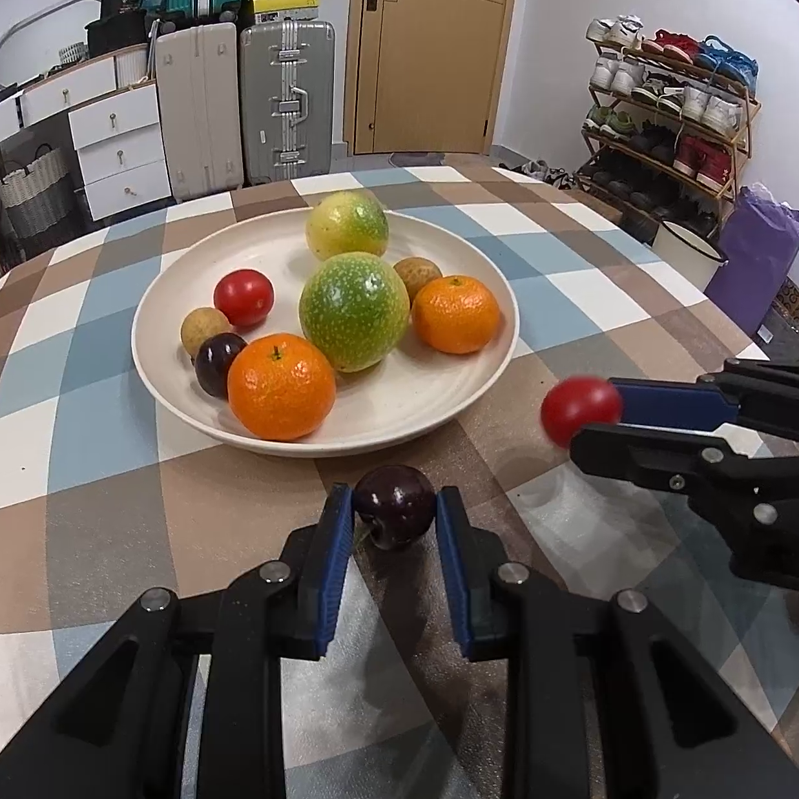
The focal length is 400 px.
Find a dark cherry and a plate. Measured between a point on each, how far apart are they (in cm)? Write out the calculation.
Dark cherry: pixel (396, 501), depth ≈ 11.7 cm
Plate: pixel (385, 405), depth ≈ 17.6 cm
Offset across the image ≈ 2.8 cm
Depth offset = 17.6 - 11.7 = 5.9 cm
Straight-line distance = sqrt(offset across the image^2 + depth offset^2) = sqrt(2.8^2 + 5.9^2) = 6.5 cm
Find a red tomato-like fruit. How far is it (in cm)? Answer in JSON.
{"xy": [579, 402], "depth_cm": 12.5}
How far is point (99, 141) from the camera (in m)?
1.00
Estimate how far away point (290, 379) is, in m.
0.14
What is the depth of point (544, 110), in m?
1.97
